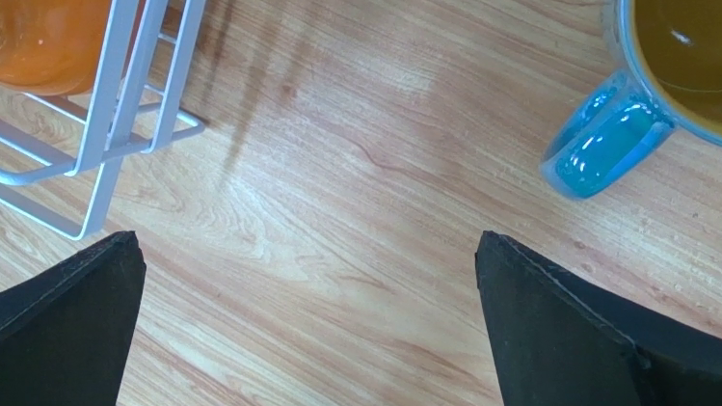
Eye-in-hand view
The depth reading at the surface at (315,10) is 31.4 centimeters.
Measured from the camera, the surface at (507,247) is 13.1 centimeters away.
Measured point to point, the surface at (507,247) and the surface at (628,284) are 20.1 centimeters apart.
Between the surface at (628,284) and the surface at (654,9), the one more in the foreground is the surface at (654,9).
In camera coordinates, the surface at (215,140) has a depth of 35.2 centimeters.
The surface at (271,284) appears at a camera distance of 36.6 centimeters.
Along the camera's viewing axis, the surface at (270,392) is 38.6 centimeters out.
